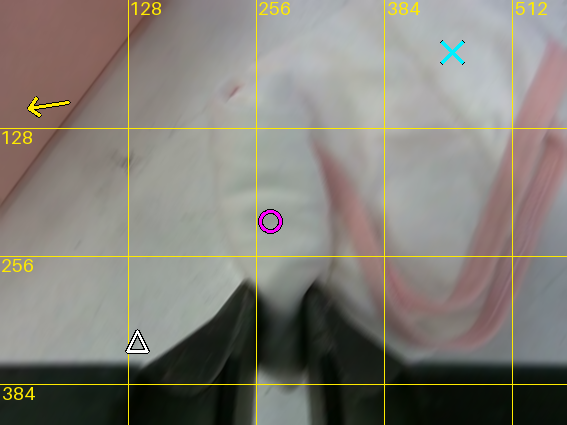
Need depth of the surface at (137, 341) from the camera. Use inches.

7.0

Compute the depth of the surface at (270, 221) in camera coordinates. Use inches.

5.2

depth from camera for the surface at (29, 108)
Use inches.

6.9

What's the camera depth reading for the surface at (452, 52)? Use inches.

5.2

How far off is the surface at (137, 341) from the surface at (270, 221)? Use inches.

3.5

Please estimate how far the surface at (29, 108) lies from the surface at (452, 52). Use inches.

6.2

